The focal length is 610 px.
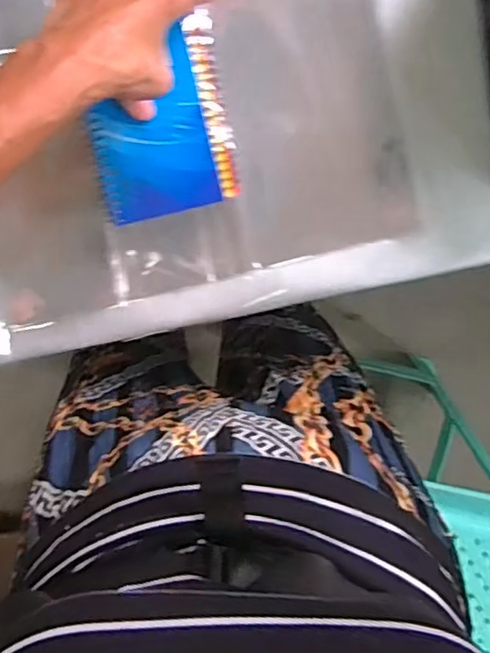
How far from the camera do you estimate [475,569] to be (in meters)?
0.858

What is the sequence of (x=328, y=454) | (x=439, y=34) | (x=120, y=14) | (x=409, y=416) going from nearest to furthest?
1. (x=120, y=14)
2. (x=328, y=454)
3. (x=439, y=34)
4. (x=409, y=416)

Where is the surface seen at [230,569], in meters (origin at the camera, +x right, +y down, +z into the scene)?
(-0.009, 0.125, 0.335)

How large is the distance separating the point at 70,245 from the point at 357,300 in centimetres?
132.1

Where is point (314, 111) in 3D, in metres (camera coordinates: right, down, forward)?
(0.054, -0.169, 0.460)

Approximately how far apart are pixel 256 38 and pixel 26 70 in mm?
215

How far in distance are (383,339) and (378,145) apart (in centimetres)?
96.6

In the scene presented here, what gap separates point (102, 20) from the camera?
0.307 meters

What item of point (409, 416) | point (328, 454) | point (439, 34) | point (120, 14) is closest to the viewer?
point (120, 14)

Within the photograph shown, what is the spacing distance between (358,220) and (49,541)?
1.056ft

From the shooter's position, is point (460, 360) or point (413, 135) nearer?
point (413, 135)

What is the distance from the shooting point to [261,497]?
345mm

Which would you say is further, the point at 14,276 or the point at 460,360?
the point at 460,360

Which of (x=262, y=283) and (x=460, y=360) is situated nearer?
(x=262, y=283)

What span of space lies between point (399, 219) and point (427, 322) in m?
1.275

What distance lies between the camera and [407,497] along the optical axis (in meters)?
0.437

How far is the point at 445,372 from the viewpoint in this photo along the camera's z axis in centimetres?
172.5

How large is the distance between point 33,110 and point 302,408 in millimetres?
327

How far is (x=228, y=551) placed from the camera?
1.137ft

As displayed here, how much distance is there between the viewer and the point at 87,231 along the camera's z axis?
0.497 metres

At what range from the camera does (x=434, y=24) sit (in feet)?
1.476

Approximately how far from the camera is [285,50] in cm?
44.5

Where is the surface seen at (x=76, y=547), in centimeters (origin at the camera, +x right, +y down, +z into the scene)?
(-9.9, 12.6, 36.3)
